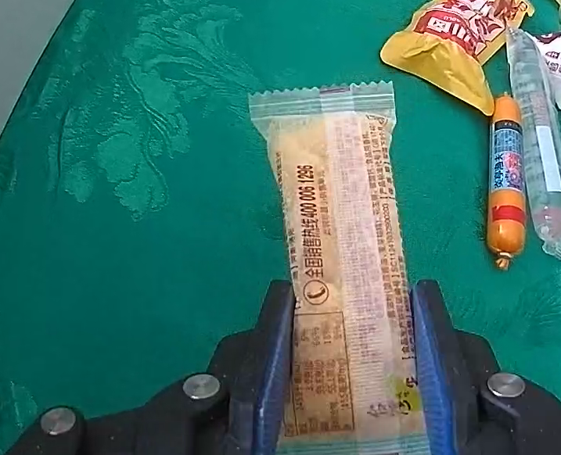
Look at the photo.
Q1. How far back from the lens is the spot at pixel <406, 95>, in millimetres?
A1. That's 213 millimetres.

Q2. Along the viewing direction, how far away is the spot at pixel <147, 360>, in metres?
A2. Approximately 0.136 metres.

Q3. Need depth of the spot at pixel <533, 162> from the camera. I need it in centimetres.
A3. That's 20.3 centimetres.

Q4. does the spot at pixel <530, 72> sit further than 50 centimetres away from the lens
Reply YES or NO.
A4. NO

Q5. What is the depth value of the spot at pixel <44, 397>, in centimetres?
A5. 12.3 centimetres from the camera.

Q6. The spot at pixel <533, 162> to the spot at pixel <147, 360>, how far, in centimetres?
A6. Approximately 18.5 centimetres.

